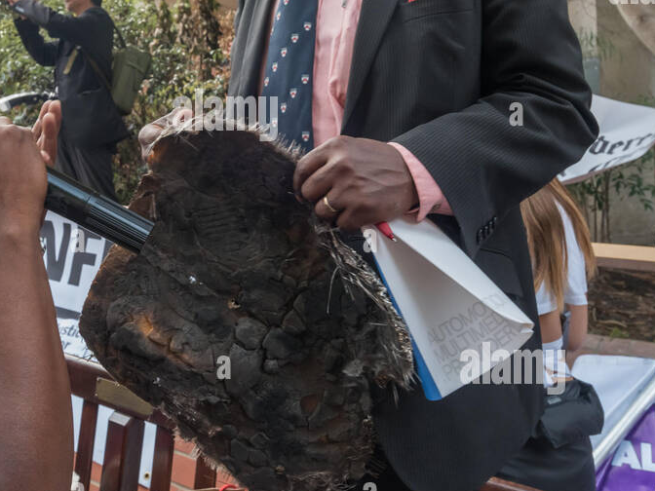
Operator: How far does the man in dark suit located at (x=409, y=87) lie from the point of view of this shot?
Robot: 922 millimeters
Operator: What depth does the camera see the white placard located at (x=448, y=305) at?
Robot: 802 millimeters
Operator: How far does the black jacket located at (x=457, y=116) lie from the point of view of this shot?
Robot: 874 millimeters
